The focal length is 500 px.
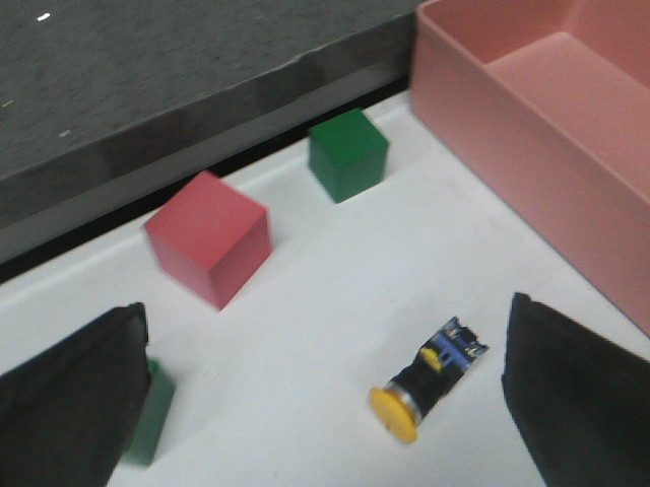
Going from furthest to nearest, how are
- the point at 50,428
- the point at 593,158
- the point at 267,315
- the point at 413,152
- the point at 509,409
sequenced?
the point at 413,152, the point at 267,315, the point at 593,158, the point at 509,409, the point at 50,428

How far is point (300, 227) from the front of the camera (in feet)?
1.33

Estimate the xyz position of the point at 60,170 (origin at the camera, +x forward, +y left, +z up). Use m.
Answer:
(0.325, 0.172, 0.032)

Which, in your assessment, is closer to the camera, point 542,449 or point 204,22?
point 542,449

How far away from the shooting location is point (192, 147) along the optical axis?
381 millimetres

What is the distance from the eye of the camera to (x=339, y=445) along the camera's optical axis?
0.31 m

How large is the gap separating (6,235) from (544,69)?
503 millimetres

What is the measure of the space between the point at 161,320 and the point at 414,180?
235mm

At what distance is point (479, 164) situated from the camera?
42.3 cm

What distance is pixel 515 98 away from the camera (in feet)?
1.15

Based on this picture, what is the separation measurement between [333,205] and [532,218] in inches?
6.27

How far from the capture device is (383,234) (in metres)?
0.40

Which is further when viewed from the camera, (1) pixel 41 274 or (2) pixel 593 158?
(1) pixel 41 274

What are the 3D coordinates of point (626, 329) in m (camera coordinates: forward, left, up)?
(0.358, -0.214, -0.077)

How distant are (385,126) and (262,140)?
11.8cm

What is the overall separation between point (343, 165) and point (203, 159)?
0.12m

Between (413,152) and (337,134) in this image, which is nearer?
(337,134)

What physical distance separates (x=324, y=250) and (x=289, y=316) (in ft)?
0.20

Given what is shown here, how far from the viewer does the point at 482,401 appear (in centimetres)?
33.2

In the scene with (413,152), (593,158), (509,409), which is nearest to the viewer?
(509,409)

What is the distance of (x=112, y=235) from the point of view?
0.40 meters

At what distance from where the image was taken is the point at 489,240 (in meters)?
0.40

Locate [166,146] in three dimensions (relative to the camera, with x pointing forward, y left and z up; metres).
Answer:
(0.362, 0.116, 0.054)
